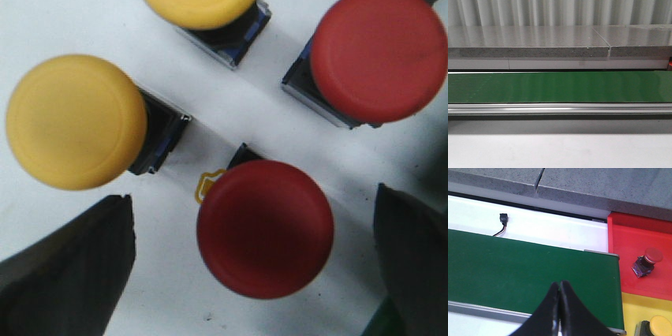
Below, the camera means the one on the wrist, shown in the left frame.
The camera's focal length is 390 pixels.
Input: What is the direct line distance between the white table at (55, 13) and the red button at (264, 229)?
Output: 147 millimeters
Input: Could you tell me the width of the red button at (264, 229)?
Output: 38 millimeters
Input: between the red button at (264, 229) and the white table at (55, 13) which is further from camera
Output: The white table
